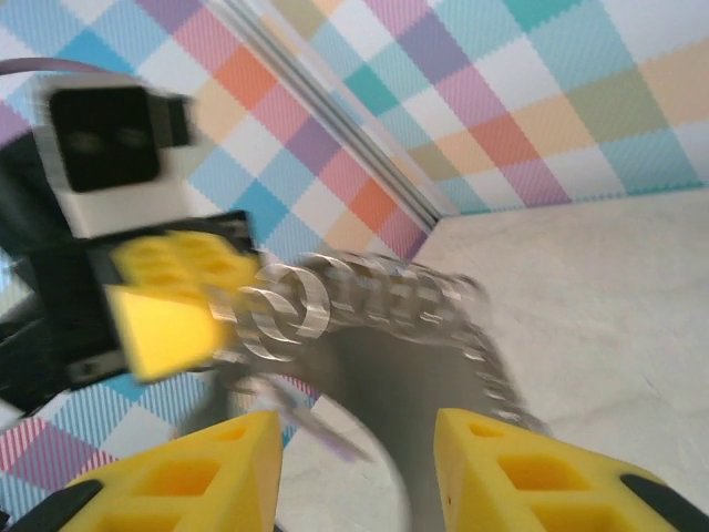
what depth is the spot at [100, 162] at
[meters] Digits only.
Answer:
0.174
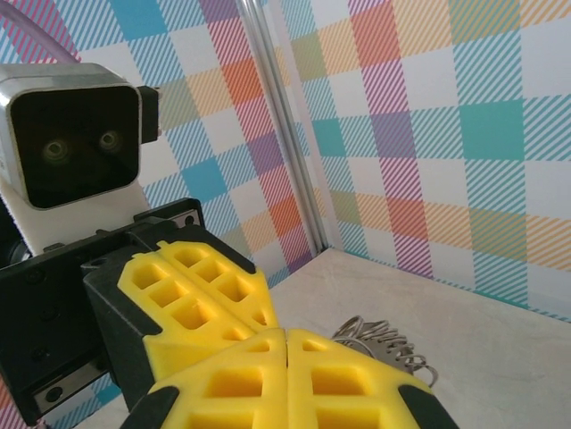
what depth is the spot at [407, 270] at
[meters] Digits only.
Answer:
0.788
